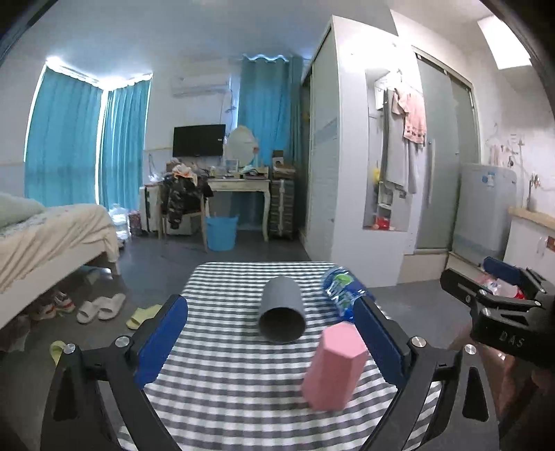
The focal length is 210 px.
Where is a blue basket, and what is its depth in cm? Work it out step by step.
Location: (220, 229)
Edge pixels: (221, 216), (222, 250)
Apparent span = sqrt((222 - 221)^2 + (250 - 216)^2) = 34 px
Actual span: about 33.5 cm
Depth = focal length * actual span / apparent span = 210 * 33.5 / 34 = 206.9 cm
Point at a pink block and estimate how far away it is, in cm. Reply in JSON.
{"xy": [332, 376], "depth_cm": 16.4}
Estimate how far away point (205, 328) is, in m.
0.314
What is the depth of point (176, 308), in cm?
9.5
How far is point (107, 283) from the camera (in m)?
1.259
